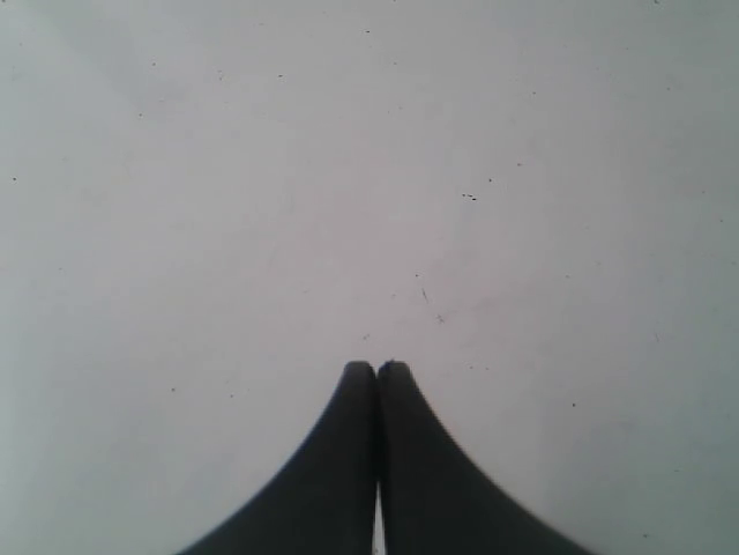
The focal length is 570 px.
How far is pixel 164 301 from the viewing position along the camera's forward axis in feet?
1.035

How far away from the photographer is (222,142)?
1.314 feet

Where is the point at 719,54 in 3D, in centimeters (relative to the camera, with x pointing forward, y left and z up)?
(34.5, -21.2, 11.8)

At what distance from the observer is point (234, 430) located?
0.257m

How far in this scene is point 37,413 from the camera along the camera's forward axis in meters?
0.288

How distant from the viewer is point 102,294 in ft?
1.083

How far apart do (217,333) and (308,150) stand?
140 millimetres

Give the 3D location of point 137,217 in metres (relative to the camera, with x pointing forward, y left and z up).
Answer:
(0.367, 0.147, 0.022)

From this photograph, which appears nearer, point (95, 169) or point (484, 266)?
point (484, 266)

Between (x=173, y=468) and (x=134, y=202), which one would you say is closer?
(x=173, y=468)

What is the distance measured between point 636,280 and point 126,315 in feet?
0.861

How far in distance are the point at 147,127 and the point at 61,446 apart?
24.9cm

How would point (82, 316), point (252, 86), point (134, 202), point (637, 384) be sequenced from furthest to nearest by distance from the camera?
1. point (252, 86)
2. point (134, 202)
3. point (82, 316)
4. point (637, 384)

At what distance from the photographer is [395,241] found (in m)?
0.306

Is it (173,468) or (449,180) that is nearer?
(173,468)

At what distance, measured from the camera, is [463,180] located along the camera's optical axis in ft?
1.063

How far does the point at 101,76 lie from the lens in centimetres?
50.5

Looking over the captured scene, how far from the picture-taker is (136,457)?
10.21 inches

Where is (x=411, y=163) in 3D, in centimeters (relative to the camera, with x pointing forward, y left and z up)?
(34.3, -2.7, 5.3)

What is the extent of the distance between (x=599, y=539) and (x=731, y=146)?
21.2 centimetres

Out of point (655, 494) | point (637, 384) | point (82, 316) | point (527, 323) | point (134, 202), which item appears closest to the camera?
point (655, 494)

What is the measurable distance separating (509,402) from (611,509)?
2.03 inches
